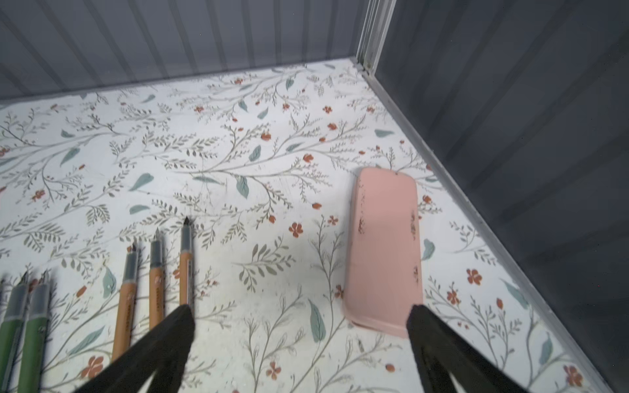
> Q: how far are the fingertips from the pink case at pixel (384, 251) in inches? No need to be exact. Digits only.
6
> From the tips of the fingers, how far forward along the approach axis is the gold pens at pixel (156, 292) in inches? No need to be exact. Digits only.
3
> Which side would I find the gold pens at pixel (156, 292) on relative to my fingers, left or right?
left
